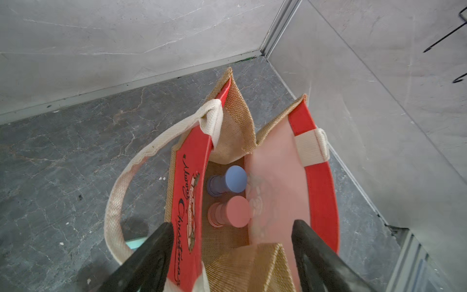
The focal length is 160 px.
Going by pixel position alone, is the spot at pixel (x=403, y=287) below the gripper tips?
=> Yes.
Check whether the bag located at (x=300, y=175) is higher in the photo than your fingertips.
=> Yes.
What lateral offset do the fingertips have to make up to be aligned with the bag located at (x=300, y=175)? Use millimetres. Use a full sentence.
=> Compared with the fingertips, the bag sits off to the side by 85 mm right.
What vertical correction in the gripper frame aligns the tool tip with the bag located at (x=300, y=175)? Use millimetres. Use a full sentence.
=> In the gripper's frame, the vertical correction needed to align with the bag located at (x=300, y=175) is 42 mm down.
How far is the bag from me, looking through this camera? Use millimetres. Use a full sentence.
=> The distance between the lens and the bag is 205 mm.
